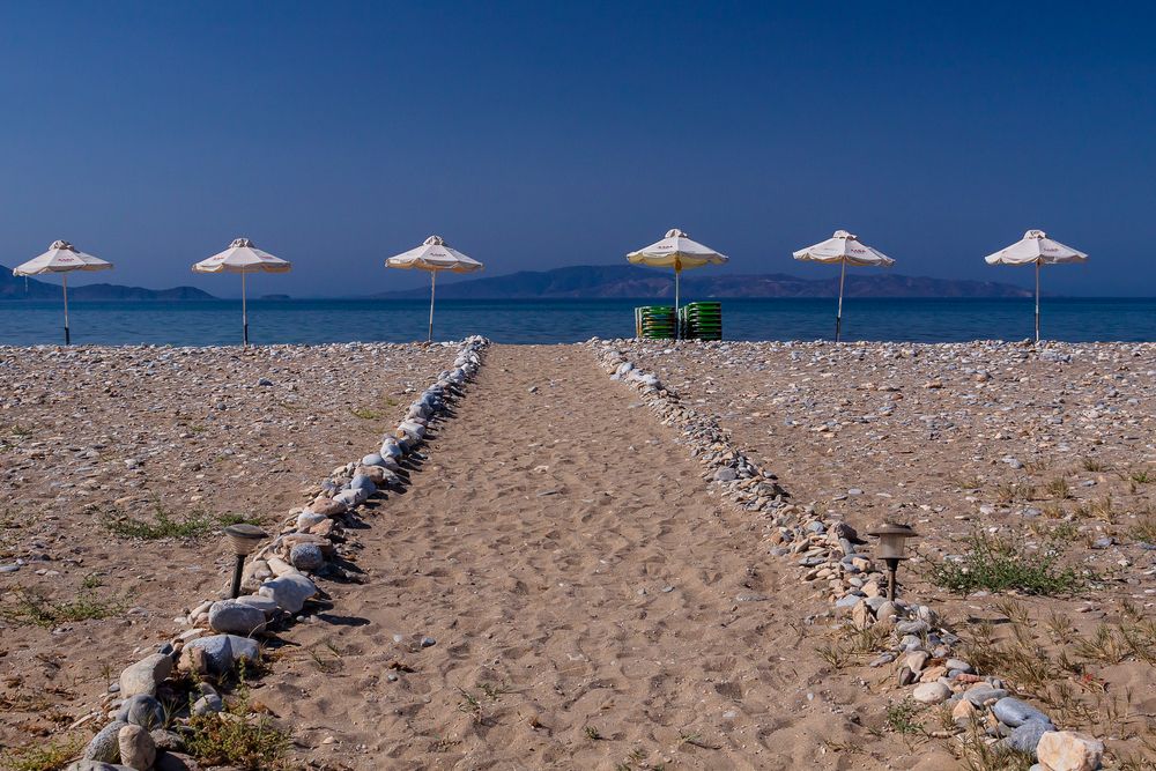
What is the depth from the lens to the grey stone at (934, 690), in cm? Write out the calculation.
Edges: (911, 696), (952, 689)
Real span parallel to the image plane ≈ 17.8 cm
Span in the image = sqrt((952 - 911)^2 + (696 - 689)^2) = 42 px
Focal length ≈ 880 px
Depth = focal length * real span / span in the image = 880 * 17.8 / 42 = 373.0 cm
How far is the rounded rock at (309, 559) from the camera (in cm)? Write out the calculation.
Edges: (289, 557), (324, 557)
Real span parallel to the image plane ≈ 22.2 cm
Span in the image = 324 - 289 = 35 px
Depth = focal length * real span / span in the image = 880 * 22.2 / 35 = 558.2 cm
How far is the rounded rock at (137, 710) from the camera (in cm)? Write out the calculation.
Edges: (116, 715), (165, 715)
Real span parallel to the image plane ≈ 19.9 cm
Span in the image = 165 - 116 = 49 px
Depth = focal length * real span / span in the image = 880 * 19.9 / 49 = 357.4 cm
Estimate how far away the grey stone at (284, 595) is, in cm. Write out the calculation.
Edges: (257, 592), (317, 592)
Real span parallel to the image plane ≈ 33.8 cm
Span in the image = 317 - 257 = 60 px
Depth = focal length * real span / span in the image = 880 * 33.8 / 60 = 495.7 cm
